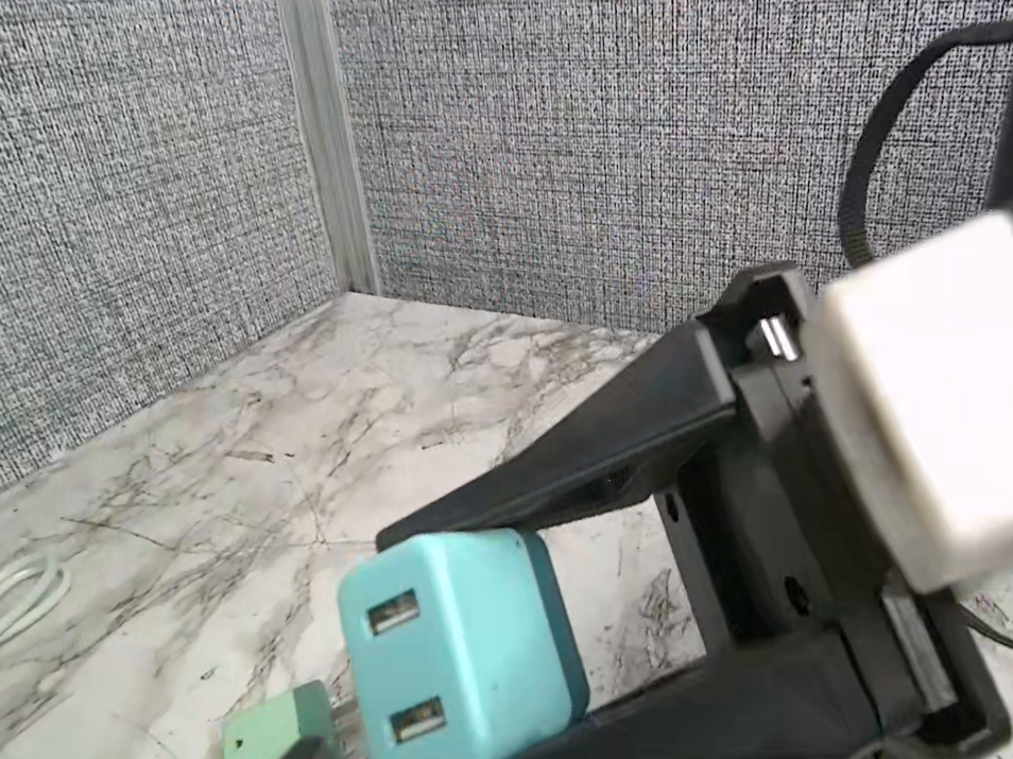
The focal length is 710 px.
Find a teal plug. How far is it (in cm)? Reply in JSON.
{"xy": [473, 683], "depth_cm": 12.4}
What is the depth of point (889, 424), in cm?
7.7
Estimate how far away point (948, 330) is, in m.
0.076
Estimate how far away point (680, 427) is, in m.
0.144
